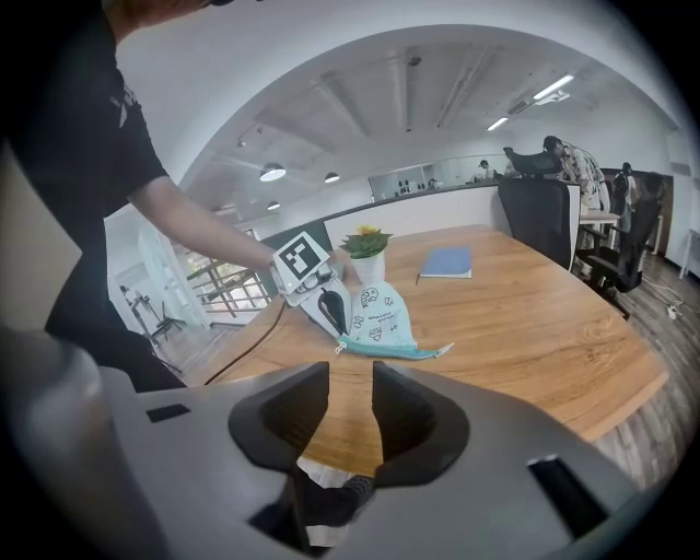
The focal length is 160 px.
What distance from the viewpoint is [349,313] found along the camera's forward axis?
1.013ft

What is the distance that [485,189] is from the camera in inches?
27.21

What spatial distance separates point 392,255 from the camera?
27.70 inches

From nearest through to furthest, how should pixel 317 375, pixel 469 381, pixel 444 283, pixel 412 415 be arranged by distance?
pixel 412 415
pixel 317 375
pixel 469 381
pixel 444 283

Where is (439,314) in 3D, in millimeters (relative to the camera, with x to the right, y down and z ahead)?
(182, 69, 320)

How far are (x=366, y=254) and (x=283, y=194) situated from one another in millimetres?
5498

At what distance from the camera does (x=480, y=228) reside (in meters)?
0.720

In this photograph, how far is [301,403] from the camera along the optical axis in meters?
0.075

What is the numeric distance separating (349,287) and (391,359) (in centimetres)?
31.6

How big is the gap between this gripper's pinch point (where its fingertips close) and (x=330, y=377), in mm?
193

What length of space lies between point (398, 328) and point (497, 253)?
0.490 meters

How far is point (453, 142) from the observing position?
3.772 meters

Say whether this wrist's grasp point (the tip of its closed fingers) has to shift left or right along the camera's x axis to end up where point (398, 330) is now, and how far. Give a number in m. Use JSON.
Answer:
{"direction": "right", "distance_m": 0.090}

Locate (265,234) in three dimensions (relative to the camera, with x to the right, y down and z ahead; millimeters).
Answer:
(-2779, -1501, 4834)

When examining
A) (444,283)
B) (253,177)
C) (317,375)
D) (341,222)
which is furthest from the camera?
(253,177)

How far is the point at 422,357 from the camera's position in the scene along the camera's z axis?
0.789ft

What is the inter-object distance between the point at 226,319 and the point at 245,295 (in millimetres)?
587

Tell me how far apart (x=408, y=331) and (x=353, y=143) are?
6304mm

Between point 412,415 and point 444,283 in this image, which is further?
point 444,283

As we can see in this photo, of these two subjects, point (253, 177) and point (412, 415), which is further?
point (253, 177)

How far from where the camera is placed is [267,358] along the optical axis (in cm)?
34.1

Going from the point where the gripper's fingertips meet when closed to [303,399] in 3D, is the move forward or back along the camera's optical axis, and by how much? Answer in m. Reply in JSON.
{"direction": "back", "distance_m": 0.029}

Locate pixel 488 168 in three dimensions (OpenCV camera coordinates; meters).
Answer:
(4.388, -3.626, 3.790)

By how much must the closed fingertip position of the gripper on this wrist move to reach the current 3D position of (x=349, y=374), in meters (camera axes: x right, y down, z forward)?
(0.003, 0.105, 0.151)

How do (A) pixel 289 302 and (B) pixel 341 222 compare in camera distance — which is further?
(B) pixel 341 222

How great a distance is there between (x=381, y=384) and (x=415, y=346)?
195 mm

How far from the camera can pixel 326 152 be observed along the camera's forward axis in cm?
456.6
